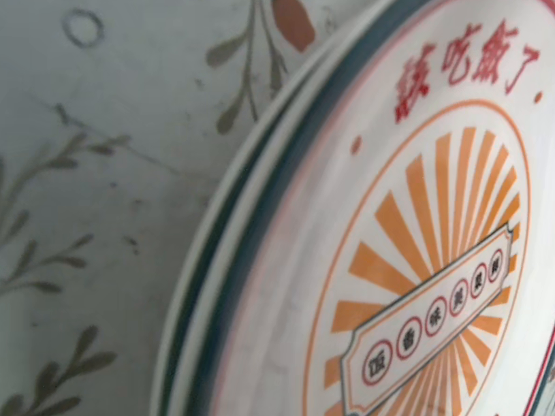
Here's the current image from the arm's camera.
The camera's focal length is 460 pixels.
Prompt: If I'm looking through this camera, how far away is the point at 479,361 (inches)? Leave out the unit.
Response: 6

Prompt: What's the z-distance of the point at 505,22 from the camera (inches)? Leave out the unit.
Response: 4

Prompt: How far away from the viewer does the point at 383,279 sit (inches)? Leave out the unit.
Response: 4

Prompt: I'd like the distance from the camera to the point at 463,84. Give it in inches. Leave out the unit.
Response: 4

